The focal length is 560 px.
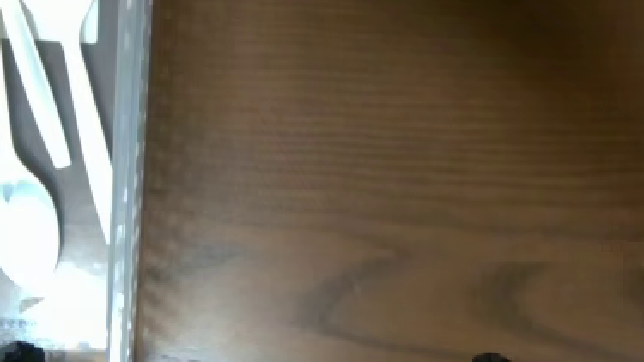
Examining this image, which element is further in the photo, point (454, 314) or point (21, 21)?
point (454, 314)

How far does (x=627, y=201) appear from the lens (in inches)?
12.15

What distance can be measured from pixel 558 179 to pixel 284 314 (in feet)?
0.516

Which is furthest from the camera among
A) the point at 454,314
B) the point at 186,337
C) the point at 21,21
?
the point at 454,314

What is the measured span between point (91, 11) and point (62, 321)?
0.507ft

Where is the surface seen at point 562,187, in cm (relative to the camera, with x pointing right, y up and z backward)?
(12.2, -0.4, -30.2)

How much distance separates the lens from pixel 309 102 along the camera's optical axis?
10.90 inches

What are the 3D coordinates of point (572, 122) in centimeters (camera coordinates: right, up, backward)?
(12.5, 2.9, -29.9)

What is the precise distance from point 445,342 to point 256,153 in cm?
14.2

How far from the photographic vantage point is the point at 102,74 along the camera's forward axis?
256 mm

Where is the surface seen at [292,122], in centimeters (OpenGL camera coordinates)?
(-1.5, 2.9, -27.7)

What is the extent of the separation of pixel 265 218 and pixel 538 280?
0.148m

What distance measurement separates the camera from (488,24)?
28.6 centimetres

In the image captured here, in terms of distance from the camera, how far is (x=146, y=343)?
279 millimetres

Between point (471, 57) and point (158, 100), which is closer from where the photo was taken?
point (158, 100)

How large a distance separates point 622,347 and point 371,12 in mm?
224

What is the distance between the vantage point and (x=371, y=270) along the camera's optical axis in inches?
11.53

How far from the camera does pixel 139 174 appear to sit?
10.45 inches

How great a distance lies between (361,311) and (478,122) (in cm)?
11.3

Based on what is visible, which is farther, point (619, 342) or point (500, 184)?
point (619, 342)

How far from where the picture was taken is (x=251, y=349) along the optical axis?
0.288 metres

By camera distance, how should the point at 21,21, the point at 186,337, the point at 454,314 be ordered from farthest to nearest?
the point at 454,314, the point at 186,337, the point at 21,21

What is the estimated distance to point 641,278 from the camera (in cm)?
31.6
